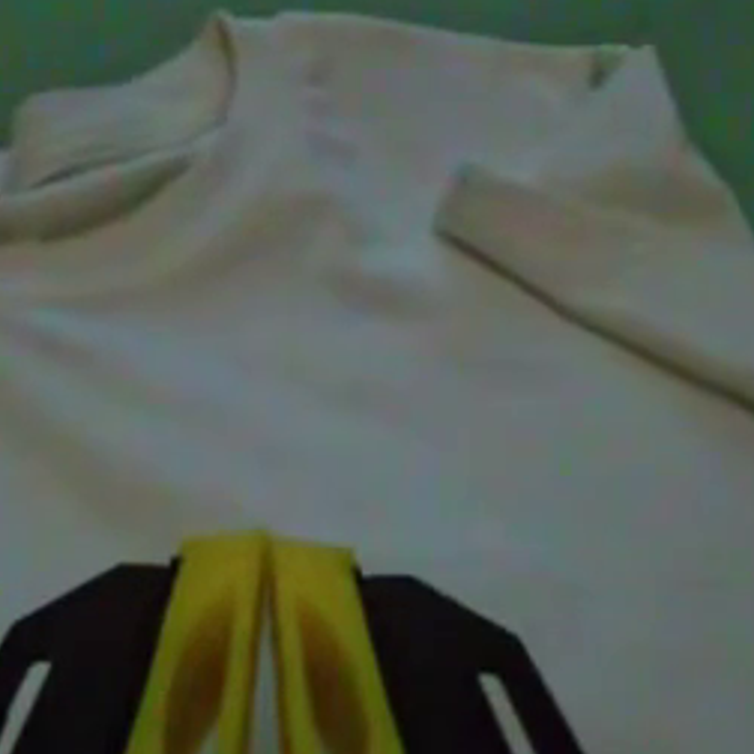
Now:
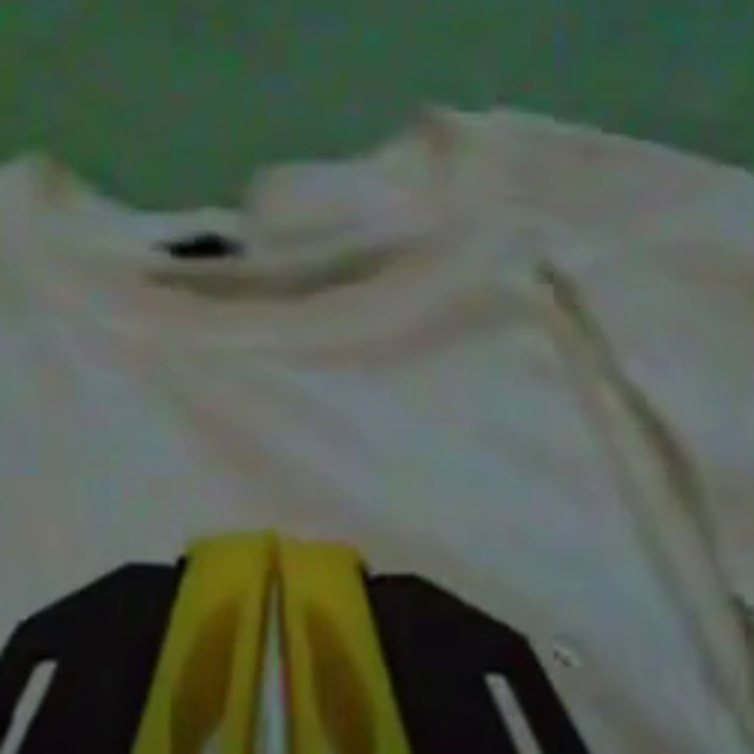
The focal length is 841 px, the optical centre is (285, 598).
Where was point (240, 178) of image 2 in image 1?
[9, 111]
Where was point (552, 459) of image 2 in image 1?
[356, 390]
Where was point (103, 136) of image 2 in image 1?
out of view
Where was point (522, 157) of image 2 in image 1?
[317, 59]
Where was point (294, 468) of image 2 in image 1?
[69, 429]
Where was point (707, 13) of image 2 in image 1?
out of view
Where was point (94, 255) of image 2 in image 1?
out of view
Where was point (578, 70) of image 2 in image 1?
out of view
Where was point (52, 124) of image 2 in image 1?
out of view
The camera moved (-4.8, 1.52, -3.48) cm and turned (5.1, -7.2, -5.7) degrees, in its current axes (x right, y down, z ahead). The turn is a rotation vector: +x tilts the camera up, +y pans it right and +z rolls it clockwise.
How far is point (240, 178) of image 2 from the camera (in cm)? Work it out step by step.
Match in image 1: (9, 111)
Lens distortion: too large to triangulate
Depth by eye ≈ 50.2 cm
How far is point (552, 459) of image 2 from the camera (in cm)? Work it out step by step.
Match in image 1: (356, 390)
Lens distortion: too large to triangulate
Depth by eye ≈ 41.5 cm
